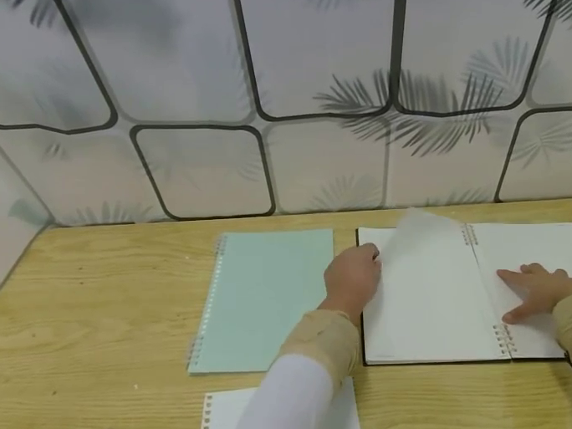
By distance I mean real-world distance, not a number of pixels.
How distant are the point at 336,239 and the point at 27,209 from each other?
48.8cm

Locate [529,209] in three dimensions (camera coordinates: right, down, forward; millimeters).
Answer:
(420, -11, 648)

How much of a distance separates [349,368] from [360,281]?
129mm

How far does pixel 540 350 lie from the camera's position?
1.457ft

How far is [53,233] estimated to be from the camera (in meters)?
0.727

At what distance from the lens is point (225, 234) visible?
2.240 feet

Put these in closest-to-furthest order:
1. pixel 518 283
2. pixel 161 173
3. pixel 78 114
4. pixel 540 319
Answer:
pixel 540 319
pixel 518 283
pixel 78 114
pixel 161 173

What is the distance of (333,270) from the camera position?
1.687ft

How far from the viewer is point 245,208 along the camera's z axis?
2.326ft

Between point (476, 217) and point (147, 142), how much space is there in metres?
0.533

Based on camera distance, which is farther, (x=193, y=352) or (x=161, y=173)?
(x=161, y=173)

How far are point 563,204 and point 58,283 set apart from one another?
2.716 feet

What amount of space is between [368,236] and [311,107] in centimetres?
23.6

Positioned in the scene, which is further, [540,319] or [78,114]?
[78,114]

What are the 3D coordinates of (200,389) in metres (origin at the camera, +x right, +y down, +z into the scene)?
(-0.101, 0.233, 0.487)

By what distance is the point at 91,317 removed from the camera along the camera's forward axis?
58.9cm

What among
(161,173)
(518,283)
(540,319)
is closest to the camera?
(540,319)

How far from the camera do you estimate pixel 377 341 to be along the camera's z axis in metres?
0.498

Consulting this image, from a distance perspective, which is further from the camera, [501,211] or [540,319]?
[501,211]

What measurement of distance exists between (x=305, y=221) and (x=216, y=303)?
0.216 metres

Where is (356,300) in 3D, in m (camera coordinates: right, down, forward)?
(0.084, 0.115, 0.469)

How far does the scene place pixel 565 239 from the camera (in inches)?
22.91

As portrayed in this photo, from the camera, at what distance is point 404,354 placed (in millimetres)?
482
